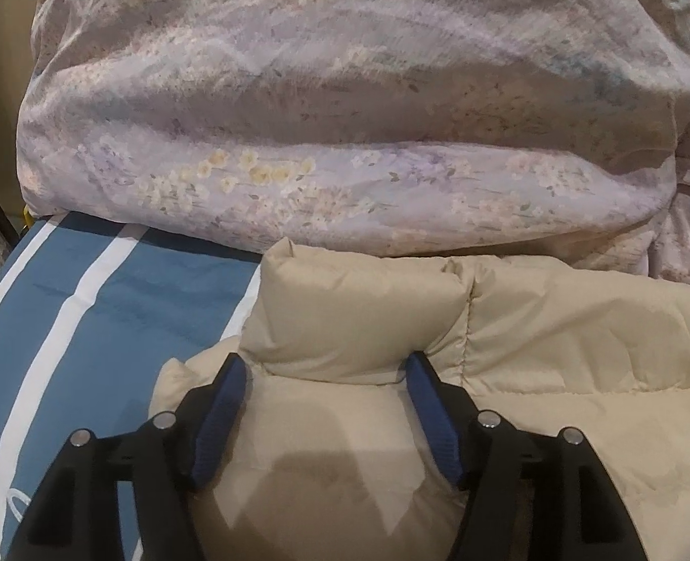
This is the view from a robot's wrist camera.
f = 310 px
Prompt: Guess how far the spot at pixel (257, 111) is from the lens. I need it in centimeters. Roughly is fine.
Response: ~14 centimeters

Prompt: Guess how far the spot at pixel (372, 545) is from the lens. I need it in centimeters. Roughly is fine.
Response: ~7 centimeters

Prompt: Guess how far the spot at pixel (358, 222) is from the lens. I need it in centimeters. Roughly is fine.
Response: ~15 centimeters

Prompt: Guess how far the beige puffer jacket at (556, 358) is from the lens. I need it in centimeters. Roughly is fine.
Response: ~11 centimeters

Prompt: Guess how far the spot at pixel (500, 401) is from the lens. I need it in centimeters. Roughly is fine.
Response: ~11 centimeters

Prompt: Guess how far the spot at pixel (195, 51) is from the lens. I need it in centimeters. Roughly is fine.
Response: ~12 centimeters

